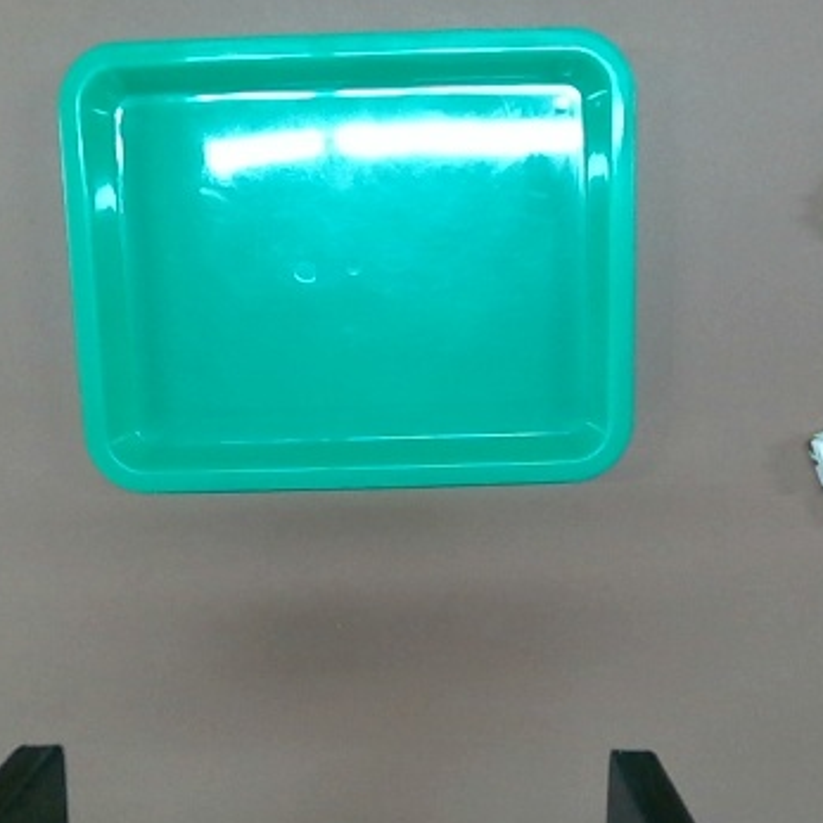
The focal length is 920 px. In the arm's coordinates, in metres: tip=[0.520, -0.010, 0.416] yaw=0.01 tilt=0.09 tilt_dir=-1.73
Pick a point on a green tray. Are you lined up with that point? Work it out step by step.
Green tray: pixel (352, 245)
Spot straight below the gripper: (393, 402)
Offset right in the image ≈ -0.023 m
Offset up in the image ≈ 0.097 m
Image right, in the arm's axes = (cos(yaw), sin(yaw)) = (cos(0.01), sin(0.01)) = (1.000, 0.010)
Image up, in the arm's axes = (-sin(yaw), cos(yaw)) = (-0.010, 1.000)
Move = offset right * image right + offset up * image up = -0.023 * (1.000, 0.010) + 0.097 * (-0.010, 1.000) = (-0.024, 0.097) m
Goal = tip + move = (0.520, -0.010) + (-0.024, 0.097) = (0.496, 0.087) m
Distance to move = sqrt((-0.024)^2 + 0.097^2) = 0.100 m
Lined up (within 0.02 m)? 0.100 >= 0.02, so no
